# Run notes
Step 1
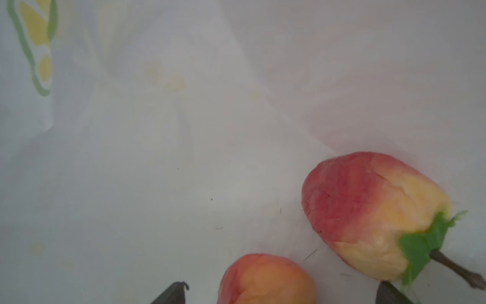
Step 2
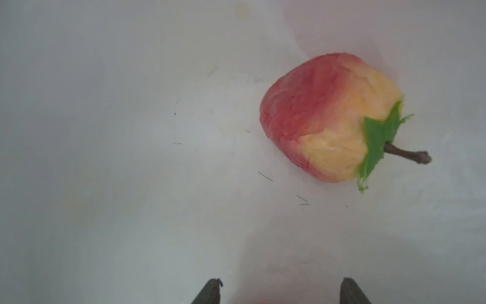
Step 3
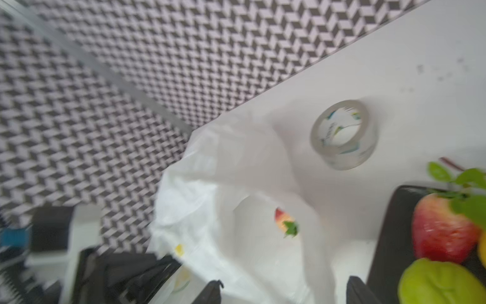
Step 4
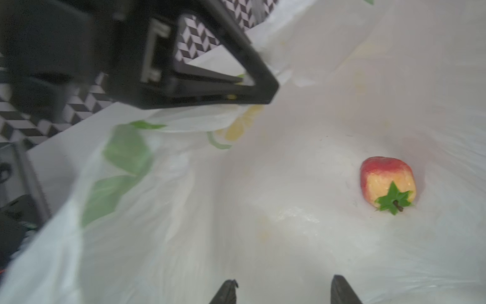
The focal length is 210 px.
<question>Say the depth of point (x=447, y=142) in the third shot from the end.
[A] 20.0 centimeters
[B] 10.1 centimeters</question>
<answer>[B]</answer>
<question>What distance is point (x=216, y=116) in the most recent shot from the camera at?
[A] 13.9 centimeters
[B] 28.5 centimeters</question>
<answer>[A]</answer>
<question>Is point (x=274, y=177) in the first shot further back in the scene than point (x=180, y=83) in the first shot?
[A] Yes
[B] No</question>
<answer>[B]</answer>
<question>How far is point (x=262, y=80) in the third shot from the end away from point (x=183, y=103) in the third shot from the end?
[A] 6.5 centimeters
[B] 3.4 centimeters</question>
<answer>[A]</answer>
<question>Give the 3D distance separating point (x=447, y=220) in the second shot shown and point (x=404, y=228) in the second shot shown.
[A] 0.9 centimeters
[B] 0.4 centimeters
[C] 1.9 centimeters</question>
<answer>[C]</answer>
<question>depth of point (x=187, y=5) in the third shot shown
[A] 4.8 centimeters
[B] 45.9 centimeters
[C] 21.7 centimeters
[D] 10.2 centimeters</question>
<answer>[B]</answer>
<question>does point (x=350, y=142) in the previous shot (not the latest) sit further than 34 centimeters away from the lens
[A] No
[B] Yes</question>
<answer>[A]</answer>
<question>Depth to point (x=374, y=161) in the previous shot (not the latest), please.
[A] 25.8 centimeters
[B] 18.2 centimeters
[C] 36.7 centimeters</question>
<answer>[A]</answer>
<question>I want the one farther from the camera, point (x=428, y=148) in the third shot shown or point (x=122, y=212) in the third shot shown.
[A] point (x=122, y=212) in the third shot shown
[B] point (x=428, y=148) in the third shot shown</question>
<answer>[A]</answer>
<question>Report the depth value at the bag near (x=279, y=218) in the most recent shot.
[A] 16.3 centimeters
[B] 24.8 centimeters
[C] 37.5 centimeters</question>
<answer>[B]</answer>
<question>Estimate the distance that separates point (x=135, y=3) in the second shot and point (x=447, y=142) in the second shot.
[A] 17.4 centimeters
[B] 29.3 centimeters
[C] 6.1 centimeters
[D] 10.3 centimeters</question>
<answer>[B]</answer>
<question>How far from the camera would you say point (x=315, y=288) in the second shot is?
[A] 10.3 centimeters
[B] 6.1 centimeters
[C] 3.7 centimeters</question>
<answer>[A]</answer>
